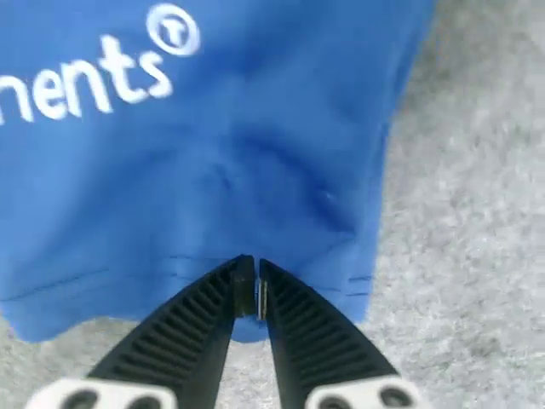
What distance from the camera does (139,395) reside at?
72 millimetres

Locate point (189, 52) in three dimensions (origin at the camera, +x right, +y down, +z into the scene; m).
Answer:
(-0.027, -0.045, 0.114)

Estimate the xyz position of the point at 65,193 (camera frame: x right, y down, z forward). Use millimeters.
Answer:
(-70, -4, 126)

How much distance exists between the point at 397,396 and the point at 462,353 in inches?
5.06

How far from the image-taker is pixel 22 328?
140mm

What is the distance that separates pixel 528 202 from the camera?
5.84 inches

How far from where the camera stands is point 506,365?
0.603 ft

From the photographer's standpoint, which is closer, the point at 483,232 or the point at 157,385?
the point at 157,385

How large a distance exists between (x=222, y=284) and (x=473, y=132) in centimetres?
10.2

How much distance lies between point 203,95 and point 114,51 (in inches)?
1.09

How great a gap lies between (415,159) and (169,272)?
100 mm

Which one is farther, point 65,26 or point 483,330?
point 483,330

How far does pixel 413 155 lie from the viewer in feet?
0.466

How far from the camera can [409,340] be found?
0.179 m

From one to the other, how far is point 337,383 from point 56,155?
106mm

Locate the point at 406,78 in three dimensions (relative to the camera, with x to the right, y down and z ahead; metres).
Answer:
(0.041, -0.041, 0.126)

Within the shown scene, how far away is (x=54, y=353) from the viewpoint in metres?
0.188

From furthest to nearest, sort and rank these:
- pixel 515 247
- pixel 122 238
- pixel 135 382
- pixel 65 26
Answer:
pixel 515 247
pixel 122 238
pixel 65 26
pixel 135 382

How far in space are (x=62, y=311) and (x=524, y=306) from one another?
0.189 meters

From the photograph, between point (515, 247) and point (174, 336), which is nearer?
point (174, 336)

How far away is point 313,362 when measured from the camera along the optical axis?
0.086m

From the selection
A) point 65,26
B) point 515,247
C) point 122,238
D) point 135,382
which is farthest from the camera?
point 515,247

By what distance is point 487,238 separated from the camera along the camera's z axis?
0.155 m
